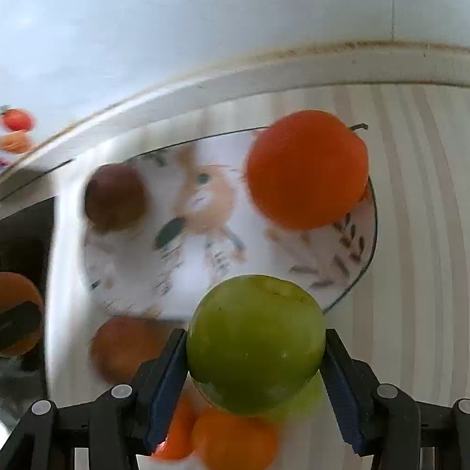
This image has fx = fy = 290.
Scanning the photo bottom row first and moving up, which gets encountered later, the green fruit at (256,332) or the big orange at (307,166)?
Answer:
the big orange
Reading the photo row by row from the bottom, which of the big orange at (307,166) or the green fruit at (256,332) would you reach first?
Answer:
the green fruit
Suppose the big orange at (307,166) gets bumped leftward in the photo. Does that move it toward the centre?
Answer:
yes
